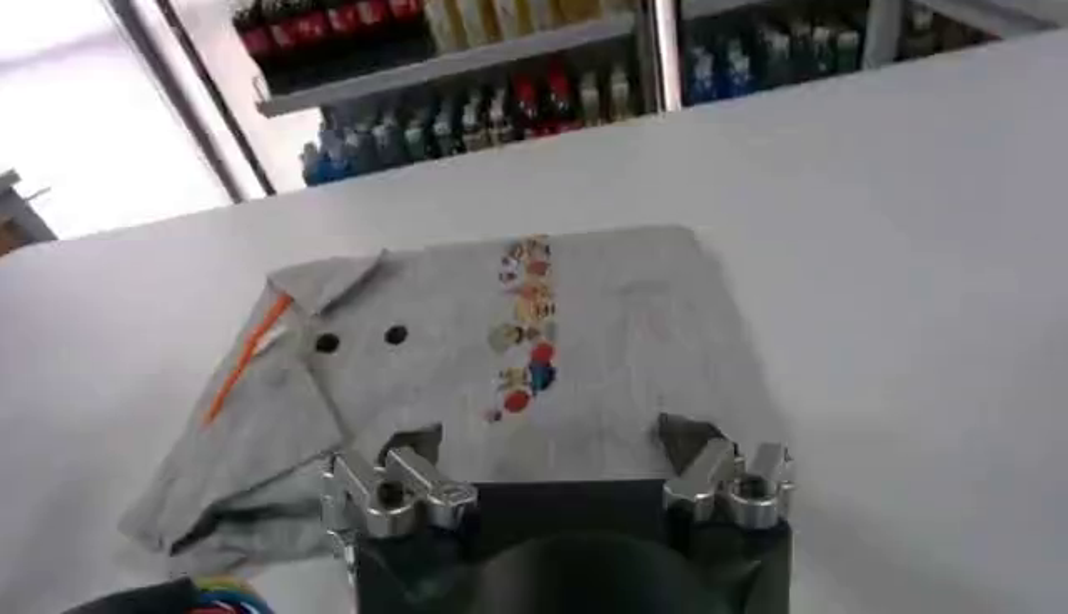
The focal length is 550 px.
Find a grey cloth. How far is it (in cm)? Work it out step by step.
Position in the image: (561, 322)
Endpoints: (181, 437), (735, 314)
Span in pixels = √((735 - 181)² + (437 - 314)²) = 567 px
Real span ≈ 32.3 cm
Distance = focal length × real span / span in pixels = 550 × 32.3 / 567 = 31.3 cm
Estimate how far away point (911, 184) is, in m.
0.36
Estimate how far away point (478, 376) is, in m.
0.31
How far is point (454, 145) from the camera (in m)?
1.35
